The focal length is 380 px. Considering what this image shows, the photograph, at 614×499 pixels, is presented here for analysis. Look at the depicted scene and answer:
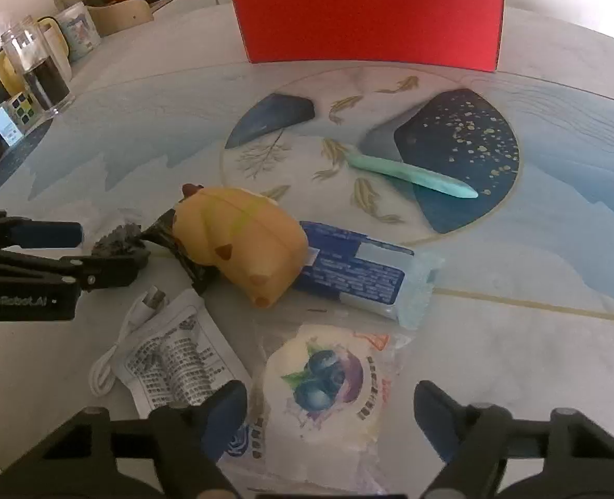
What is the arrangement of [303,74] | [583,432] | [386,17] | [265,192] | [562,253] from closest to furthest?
[583,432] → [562,253] → [265,192] → [386,17] → [303,74]

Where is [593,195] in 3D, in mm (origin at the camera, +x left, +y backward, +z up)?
(-213, -231, 48)

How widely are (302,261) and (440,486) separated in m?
0.146

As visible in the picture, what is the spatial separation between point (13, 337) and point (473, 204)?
0.360m

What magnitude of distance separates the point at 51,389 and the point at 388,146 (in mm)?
299

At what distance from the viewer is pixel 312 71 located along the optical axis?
0.385m

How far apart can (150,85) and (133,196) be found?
235mm

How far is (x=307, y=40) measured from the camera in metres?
0.381

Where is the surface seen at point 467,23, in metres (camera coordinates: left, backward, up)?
(-0.150, -0.310, 0.228)

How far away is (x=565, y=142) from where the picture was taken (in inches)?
10.58

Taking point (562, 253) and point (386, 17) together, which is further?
point (386, 17)

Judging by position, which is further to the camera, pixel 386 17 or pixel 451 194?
pixel 386 17

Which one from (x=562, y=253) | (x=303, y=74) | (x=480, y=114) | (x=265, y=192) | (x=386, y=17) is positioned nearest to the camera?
(x=562, y=253)

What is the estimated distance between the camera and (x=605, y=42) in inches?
16.15

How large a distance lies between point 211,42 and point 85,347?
1.542ft

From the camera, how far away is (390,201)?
251mm

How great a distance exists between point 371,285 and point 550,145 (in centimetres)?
21.3

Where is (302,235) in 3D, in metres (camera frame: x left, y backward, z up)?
(0.002, -0.190, 0.007)

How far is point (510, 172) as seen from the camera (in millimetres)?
254

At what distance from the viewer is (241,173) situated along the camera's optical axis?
29.5 centimetres

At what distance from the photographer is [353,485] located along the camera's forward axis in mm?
127

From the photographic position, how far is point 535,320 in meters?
0.184

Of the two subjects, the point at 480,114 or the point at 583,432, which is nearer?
the point at 583,432
